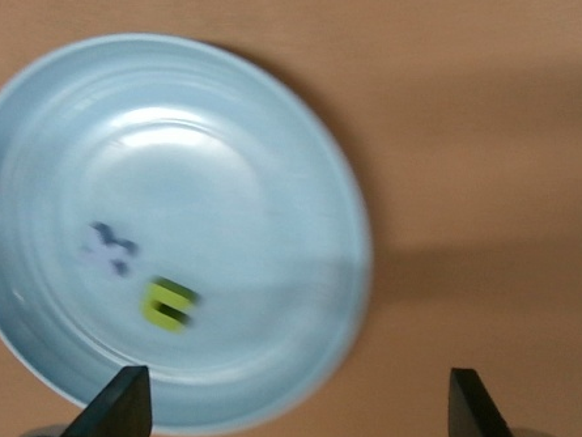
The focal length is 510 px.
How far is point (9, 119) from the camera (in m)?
0.234
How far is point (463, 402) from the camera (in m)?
0.132
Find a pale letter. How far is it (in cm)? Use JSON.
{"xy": [107, 247], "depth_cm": 25.6}
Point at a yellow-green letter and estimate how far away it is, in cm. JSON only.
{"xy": [170, 304], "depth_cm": 26.3}
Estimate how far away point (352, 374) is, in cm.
27.5
